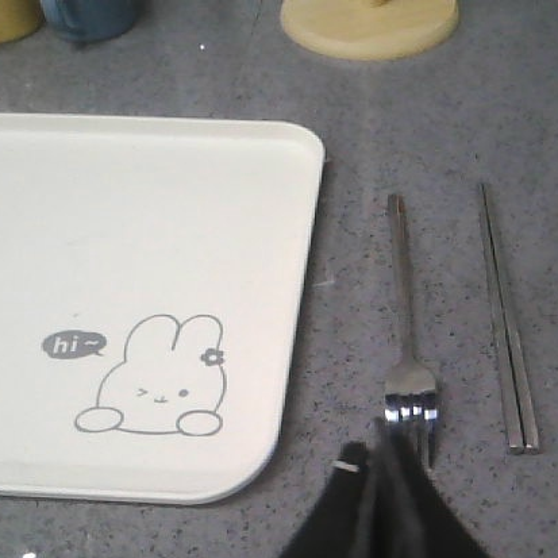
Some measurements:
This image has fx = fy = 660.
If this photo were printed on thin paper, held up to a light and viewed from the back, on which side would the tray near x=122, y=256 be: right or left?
right

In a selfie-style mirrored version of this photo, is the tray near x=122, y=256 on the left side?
no

